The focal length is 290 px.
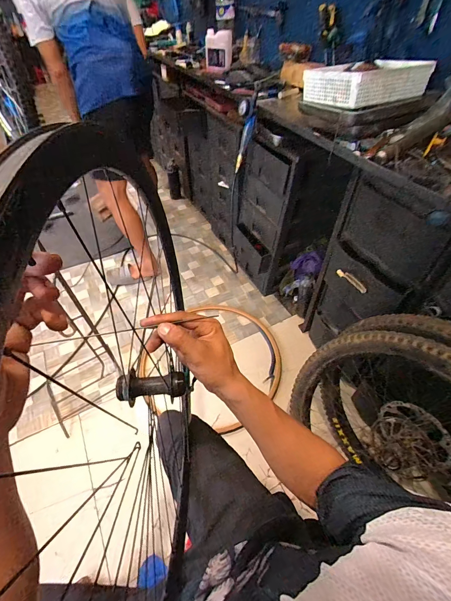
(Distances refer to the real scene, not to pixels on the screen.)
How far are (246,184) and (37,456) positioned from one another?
1.478 metres

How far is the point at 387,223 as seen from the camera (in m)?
0.836

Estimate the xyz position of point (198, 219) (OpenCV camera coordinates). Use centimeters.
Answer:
(-20.4, -61.2, 218.9)

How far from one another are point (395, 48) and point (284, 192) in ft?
1.906

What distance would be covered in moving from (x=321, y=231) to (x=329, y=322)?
0.394 meters

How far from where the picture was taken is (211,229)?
208.9 centimetres

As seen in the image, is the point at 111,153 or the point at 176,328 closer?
the point at 176,328

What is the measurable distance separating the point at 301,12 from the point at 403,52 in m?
0.578

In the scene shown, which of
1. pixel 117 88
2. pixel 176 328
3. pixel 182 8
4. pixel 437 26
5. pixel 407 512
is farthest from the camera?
pixel 182 8

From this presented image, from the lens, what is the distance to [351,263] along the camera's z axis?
3.242 ft

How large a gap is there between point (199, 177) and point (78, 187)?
39.87 inches

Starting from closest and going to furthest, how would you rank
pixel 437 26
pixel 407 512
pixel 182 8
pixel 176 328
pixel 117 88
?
pixel 407 512
pixel 176 328
pixel 437 26
pixel 117 88
pixel 182 8

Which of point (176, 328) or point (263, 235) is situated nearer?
point (176, 328)

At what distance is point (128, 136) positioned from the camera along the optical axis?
4.529 feet

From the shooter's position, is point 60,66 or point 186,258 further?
point 186,258

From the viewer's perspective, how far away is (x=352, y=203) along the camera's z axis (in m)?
0.945

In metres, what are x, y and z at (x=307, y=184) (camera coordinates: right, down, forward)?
(0.318, -0.452, 1.132)

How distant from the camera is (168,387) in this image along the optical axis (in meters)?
0.385

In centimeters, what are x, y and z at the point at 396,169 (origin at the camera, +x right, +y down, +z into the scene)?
(45.1, -34.4, 76.8)

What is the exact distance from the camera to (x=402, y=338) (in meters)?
0.731

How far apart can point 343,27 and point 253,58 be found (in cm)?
62.2

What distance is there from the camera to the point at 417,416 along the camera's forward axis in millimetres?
787

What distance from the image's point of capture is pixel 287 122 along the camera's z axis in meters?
1.080
